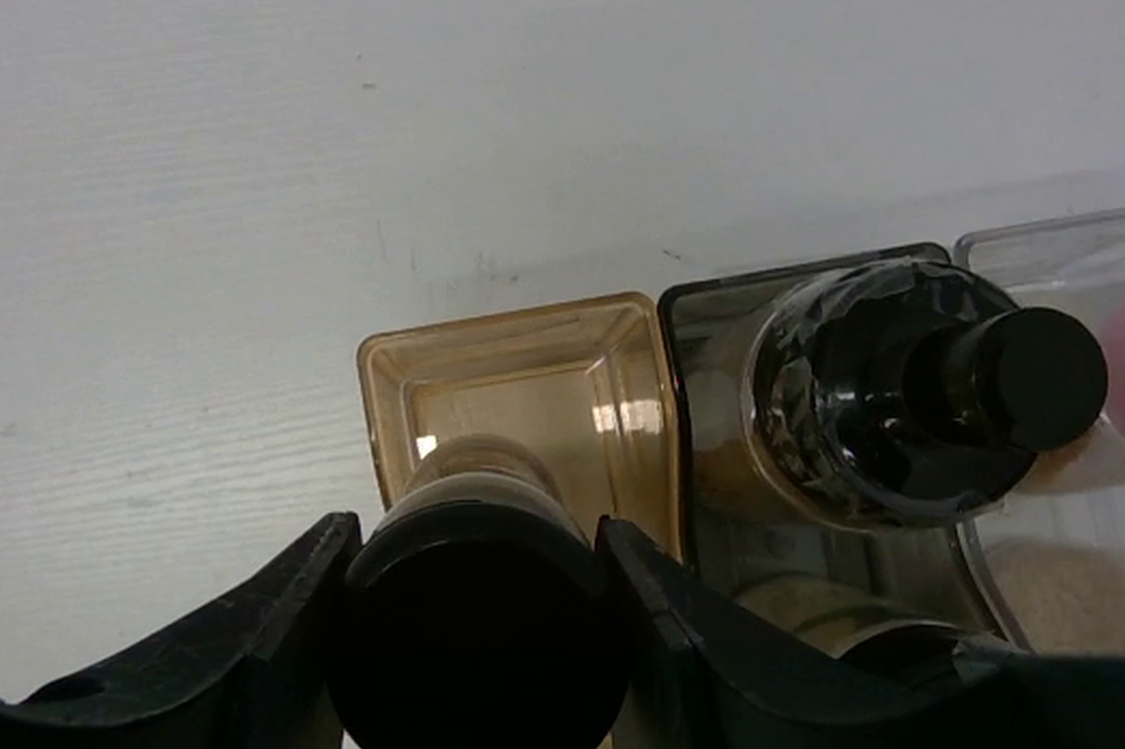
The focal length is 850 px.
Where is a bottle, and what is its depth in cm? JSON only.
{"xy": [892, 395], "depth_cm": 16.7}
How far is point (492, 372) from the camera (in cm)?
28.2
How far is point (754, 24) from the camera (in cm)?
29.5
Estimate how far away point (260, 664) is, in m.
0.087
